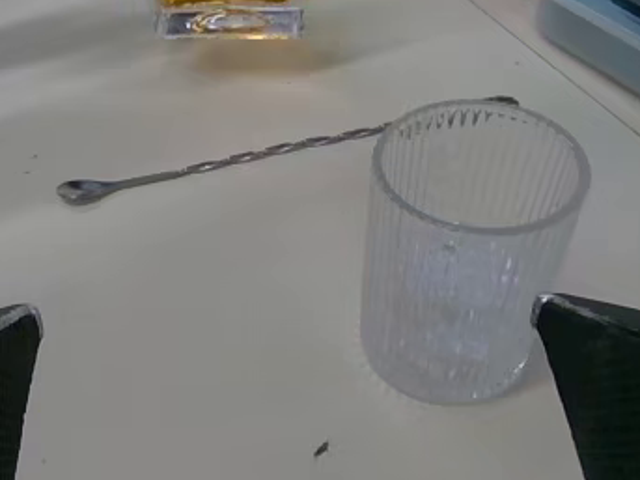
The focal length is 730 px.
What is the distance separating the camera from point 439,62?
464 mm

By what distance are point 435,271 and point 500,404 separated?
0.258 ft

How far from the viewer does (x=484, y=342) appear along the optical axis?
10.60 inches

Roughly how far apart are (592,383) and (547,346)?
0.013m

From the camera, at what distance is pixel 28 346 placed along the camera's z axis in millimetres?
92

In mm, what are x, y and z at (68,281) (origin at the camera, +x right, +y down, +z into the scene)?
(-118, 19, 331)

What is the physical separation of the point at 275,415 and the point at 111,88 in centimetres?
25.0

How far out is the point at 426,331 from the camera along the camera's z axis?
26.9 centimetres

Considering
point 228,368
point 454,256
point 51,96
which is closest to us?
point 454,256

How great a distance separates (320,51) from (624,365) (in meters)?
0.407

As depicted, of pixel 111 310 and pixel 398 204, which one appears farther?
pixel 111 310

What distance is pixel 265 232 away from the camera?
0.357 meters

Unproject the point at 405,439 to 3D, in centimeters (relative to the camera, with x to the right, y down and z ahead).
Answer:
(3.2, 7.5, 28.2)

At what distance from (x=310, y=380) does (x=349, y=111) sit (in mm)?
183

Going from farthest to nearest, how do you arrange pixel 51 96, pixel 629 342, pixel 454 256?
1. pixel 51 96
2. pixel 454 256
3. pixel 629 342

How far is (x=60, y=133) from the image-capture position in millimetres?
410

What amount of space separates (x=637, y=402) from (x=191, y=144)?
0.344 m

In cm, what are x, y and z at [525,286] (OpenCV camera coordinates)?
(6.6, 1.5, 25.2)

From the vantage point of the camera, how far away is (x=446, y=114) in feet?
0.895

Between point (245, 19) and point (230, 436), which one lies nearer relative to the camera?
point (230, 436)

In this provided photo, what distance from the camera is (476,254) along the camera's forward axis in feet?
0.776

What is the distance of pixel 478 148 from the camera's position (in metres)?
0.278

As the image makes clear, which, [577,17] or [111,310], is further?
[577,17]
